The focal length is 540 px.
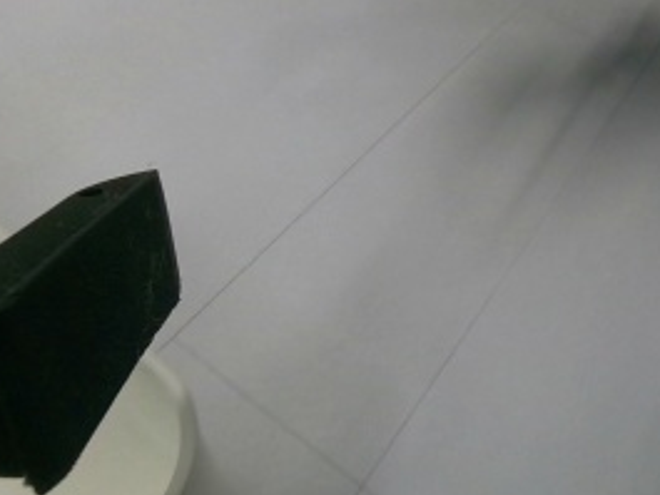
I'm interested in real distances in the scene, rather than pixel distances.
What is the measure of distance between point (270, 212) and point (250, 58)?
11.2 cm

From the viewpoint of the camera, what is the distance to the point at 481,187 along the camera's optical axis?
26.1 cm

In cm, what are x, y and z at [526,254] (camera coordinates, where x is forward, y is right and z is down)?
(24.0, 9.1, 0.3)

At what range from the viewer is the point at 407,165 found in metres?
0.270

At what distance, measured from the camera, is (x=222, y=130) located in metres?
0.284

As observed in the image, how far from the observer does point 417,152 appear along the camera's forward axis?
0.274 m

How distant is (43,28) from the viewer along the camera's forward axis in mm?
329

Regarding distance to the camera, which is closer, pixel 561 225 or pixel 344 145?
pixel 561 225

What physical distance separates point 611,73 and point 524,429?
23.3 centimetres

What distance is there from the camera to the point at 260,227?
251mm

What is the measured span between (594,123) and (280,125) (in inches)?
6.87

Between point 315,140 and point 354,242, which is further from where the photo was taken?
point 315,140

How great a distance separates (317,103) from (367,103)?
0.027 meters

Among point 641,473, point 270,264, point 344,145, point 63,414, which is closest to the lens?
point 63,414

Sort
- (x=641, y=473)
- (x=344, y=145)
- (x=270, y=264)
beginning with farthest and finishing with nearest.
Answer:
(x=344, y=145) → (x=270, y=264) → (x=641, y=473)

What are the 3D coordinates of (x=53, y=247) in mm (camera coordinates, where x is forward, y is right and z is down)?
(70, -33, 0)

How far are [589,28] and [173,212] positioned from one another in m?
0.286

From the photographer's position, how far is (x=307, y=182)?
264 mm

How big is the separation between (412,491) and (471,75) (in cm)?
22.8

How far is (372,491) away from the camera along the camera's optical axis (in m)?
0.188

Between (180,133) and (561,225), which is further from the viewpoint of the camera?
(180,133)

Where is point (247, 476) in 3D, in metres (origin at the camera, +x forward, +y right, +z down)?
(0.192, -0.028, 0.079)

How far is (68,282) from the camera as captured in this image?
70 millimetres
